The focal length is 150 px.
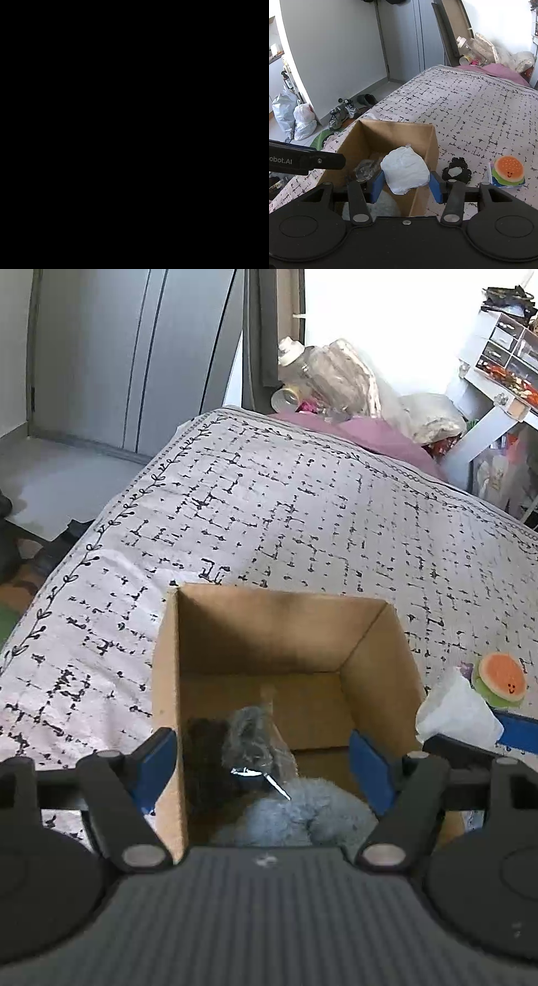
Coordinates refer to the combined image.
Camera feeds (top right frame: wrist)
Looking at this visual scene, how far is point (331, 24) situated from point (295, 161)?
137.0cm

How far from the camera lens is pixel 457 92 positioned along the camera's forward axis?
492mm

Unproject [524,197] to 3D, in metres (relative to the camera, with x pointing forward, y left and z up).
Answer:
(0.203, -0.223, -0.116)

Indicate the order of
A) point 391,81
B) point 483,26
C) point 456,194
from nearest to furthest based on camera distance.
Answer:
point 456,194, point 483,26, point 391,81

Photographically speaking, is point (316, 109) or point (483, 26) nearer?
point (483, 26)

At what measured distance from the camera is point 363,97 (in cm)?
135.2

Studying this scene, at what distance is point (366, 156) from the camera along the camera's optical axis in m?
0.34

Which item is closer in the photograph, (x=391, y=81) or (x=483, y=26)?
(x=483, y=26)

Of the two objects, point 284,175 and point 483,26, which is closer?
point 483,26

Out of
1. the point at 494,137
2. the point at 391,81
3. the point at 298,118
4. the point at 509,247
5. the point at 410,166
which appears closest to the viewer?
the point at 509,247

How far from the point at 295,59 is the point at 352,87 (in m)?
0.65

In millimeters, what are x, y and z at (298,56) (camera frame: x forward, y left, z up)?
(871, 811, 601)

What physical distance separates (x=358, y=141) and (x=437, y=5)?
0.82 meters

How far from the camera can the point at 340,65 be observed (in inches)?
47.61

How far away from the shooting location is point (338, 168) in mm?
150

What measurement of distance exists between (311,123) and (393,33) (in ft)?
3.76

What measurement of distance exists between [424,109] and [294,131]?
1318mm

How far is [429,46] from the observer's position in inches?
46.07

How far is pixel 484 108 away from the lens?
16.45 inches

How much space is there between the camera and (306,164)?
104 mm

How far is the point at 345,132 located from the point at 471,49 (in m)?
0.79

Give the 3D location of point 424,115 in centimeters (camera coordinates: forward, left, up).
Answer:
(43.0, -5.8, 5.3)

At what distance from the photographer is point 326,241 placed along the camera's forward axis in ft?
0.13
